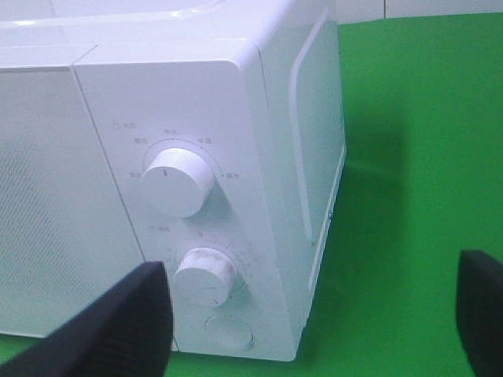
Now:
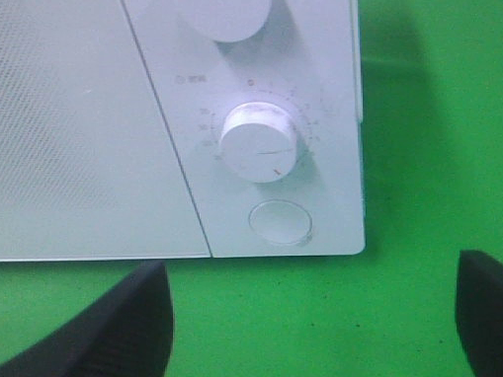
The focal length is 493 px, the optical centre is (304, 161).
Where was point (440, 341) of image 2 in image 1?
out of view
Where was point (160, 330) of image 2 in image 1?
on the gripper
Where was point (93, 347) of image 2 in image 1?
on the gripper
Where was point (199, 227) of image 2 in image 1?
hidden
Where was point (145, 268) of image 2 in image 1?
on the gripper
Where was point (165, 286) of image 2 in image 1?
on the gripper
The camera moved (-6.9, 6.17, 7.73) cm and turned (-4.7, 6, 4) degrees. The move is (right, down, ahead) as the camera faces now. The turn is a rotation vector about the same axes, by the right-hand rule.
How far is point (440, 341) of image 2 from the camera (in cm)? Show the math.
In image 1: out of view, so can't triangulate
Estimated depth ≈ 25.6 cm
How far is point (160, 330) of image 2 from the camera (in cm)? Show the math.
In image 1: it moves with the camera, so can't triangulate
Estimated depth ≈ 11.1 cm
